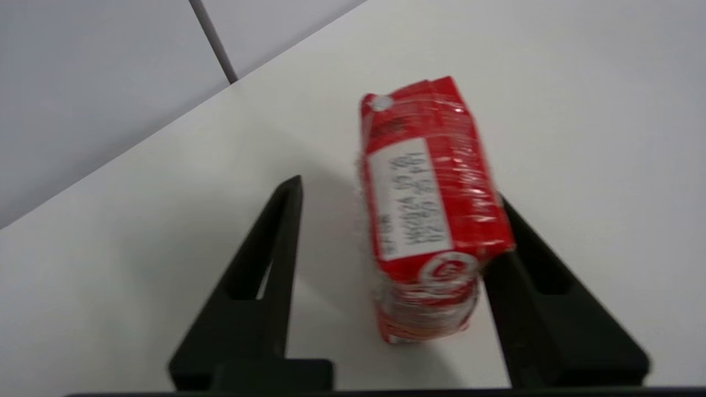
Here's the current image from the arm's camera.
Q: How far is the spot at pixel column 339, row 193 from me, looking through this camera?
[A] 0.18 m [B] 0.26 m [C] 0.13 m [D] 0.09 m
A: A
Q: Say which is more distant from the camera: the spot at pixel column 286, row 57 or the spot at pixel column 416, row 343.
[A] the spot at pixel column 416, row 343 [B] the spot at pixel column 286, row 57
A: B
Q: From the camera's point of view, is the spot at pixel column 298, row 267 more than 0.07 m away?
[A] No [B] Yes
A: B
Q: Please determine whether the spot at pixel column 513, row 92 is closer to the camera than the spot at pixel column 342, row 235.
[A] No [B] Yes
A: A
